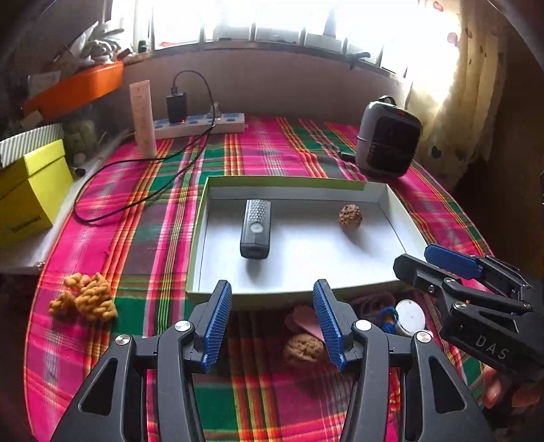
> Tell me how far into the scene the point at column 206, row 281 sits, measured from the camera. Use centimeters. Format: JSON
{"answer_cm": 17.7}
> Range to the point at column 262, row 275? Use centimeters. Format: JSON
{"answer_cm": 18.9}
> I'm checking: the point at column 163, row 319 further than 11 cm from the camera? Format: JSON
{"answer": true}
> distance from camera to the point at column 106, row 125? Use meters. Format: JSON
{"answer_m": 0.375}
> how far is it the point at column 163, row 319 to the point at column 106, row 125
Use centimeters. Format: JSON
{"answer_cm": 51.8}
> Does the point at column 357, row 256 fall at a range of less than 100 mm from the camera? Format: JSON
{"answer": false}
